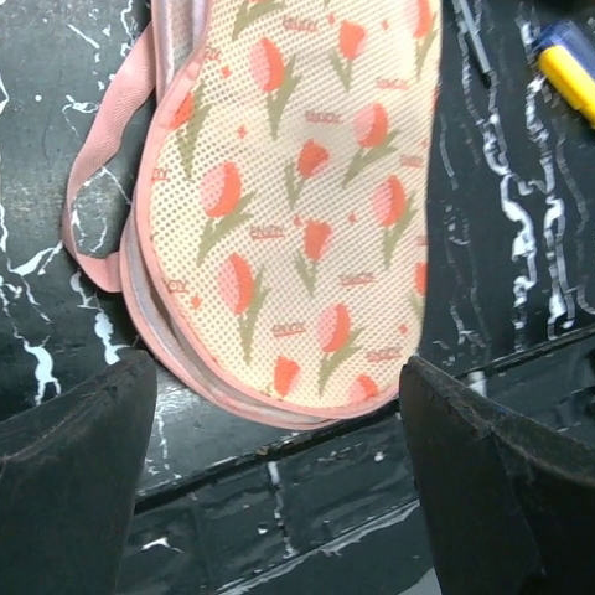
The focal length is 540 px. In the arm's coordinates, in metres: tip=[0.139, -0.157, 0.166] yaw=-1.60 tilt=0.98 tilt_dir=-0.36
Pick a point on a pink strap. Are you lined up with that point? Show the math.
Pink strap: pixel (130, 87)
Where the gripper would land if lowered vertically: (167, 344)
Offset right in the image ≈ -0.015 m
Offset up in the image ≈ 0.133 m
Image right, in the arm's axes = (cos(yaw), sin(yaw)) = (cos(-1.60), sin(-1.60)) = (-0.029, -1.000)
Image up, in the arm's axes = (-sin(yaw), cos(yaw)) = (1.000, -0.029)
Move = offset right · image right + offset up · image up = -0.015 · (-0.029, -1.000) + 0.133 · (1.000, -0.029) = (0.133, 0.011) m
Target = tip + move = (0.139, -0.157) + (0.133, 0.011) = (0.272, -0.146) m
Length of the move = √(0.133² + 0.011²) = 0.133 m
Lined up (within 0.02 m)? 0.133 ≥ 0.02, so no
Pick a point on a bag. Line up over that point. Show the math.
Bag: pixel (265, 269)
Where the gripper would land if lowered vertically: (167, 344)
Offset right in the image ≈ 0.053 m
Offset up in the image ≈ 0.039 m
Image right, in the arm's axes = (cos(yaw), sin(yaw)) = (cos(-1.60), sin(-1.60)) = (-0.029, -1.000)
Image up, in the arm's axes = (-sin(yaw), cos(yaw)) = (1.000, -0.029)
Move = offset right · image right + offset up · image up = 0.053 · (-0.029, -1.000) + 0.039 · (1.000, -0.029) = (0.037, -0.054) m
Target = tip + move = (0.139, -0.157) + (0.037, -0.054) = (0.176, -0.211) m
Length of the move = √(0.037² + (-0.054)²) = 0.065 m
Lined up already (within 0.02 m)? 0.065 ≥ 0.02, so no
